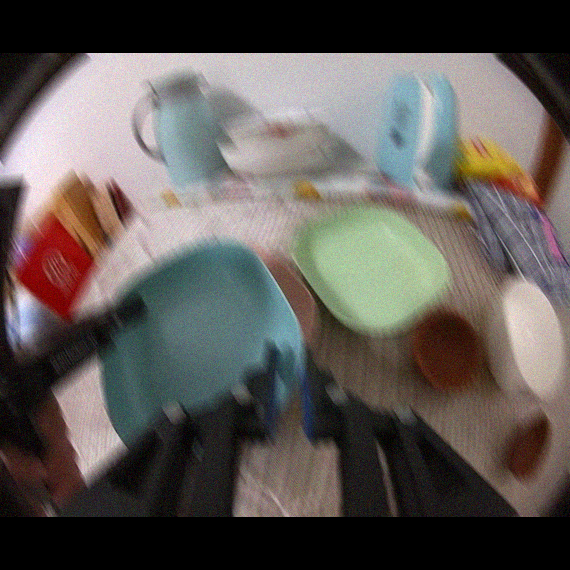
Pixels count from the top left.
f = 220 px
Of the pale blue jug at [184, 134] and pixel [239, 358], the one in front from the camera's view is pixel [239, 358].
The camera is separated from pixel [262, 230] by 26 cm.
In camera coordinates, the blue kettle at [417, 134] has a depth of 21 cm.
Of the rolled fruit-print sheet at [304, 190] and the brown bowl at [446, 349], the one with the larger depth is the rolled fruit-print sheet.
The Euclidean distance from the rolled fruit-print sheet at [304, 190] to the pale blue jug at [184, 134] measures 24 cm.
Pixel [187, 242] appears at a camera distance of 27 cm.
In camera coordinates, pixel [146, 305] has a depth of 16 cm.
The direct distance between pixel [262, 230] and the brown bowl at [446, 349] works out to 24 cm.
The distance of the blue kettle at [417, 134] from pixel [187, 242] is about 37 cm.
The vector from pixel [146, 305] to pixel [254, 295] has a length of 10 cm.
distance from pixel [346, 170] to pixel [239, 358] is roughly 36 cm
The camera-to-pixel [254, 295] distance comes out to 16 cm.
